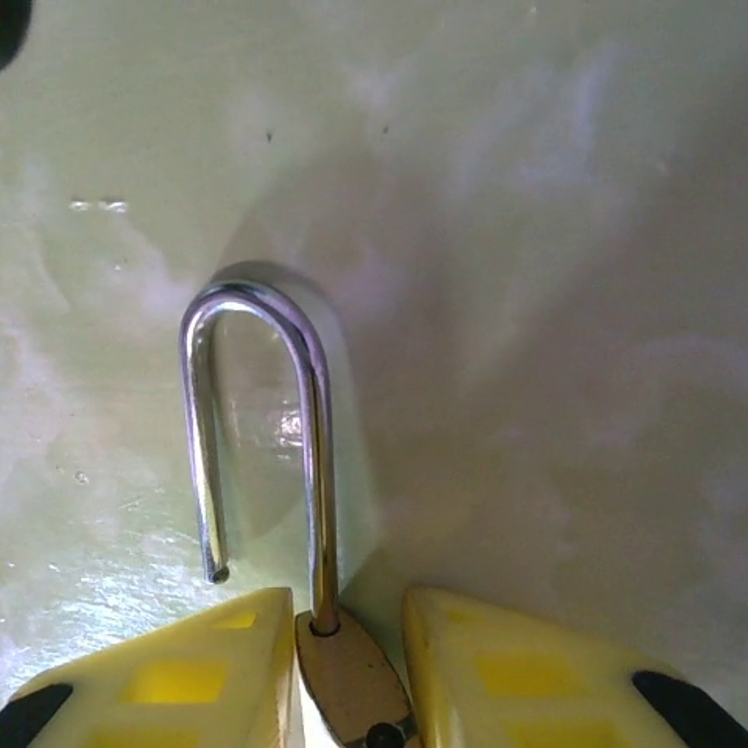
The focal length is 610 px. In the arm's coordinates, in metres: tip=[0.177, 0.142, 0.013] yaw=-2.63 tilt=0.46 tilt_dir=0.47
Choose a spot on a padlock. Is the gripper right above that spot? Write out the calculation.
Padlock: pixel (349, 686)
Where the gripper would land: (357, 604)
Offset right in the image ≈ 0.002 m
Offset up in the image ≈ -0.006 m
Image right, in the arm's axes = (cos(yaw), sin(yaw)) = (cos(-2.63), sin(-2.63)) = (-0.872, -0.490)
Image up, in the arm's axes = (-sin(yaw), cos(yaw)) = (0.490, -0.872)
Move = offset right × image right + offset up × image up = 0.002 × (-0.872, -0.490) + (-0.006) × (0.490, -0.872) = (-0.005, 0.004) m
New position = tip + move = (0.177, 0.142) + (-0.005, 0.004) = (0.172, 0.146) m
Length of the move = √((-0.005)² + 0.004²) = 0.006 m
Lined up (within 0.02 m)? 0.006 < 0.02, so yes
